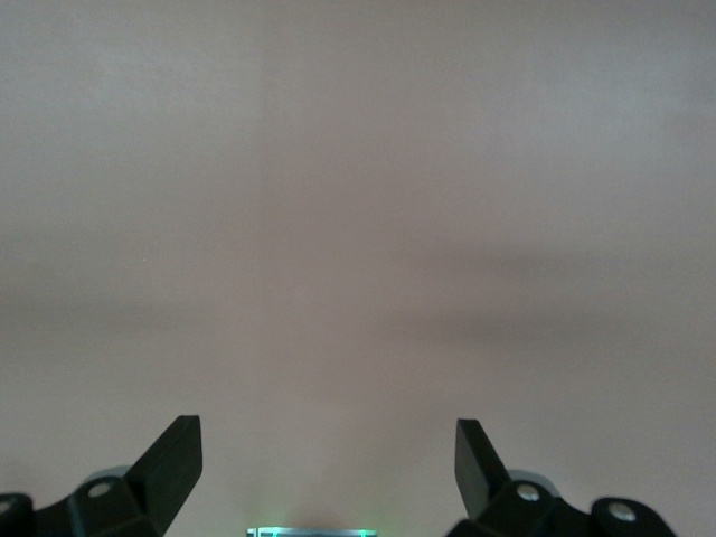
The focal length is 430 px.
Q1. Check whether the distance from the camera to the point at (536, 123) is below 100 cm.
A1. yes

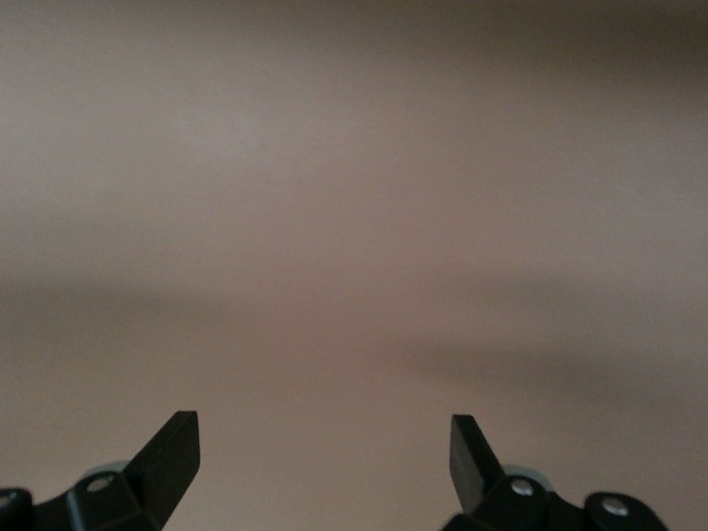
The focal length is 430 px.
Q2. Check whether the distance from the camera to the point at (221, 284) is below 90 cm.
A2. yes

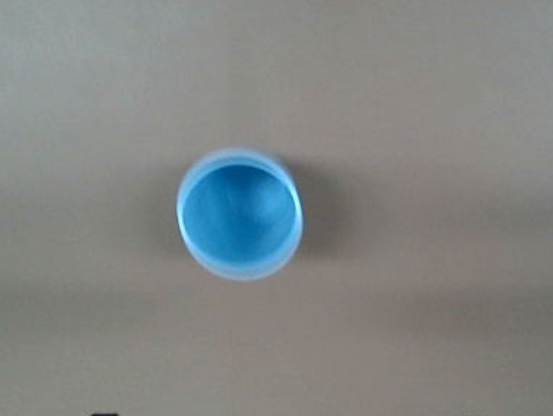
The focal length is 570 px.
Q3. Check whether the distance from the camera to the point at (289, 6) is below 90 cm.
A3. yes

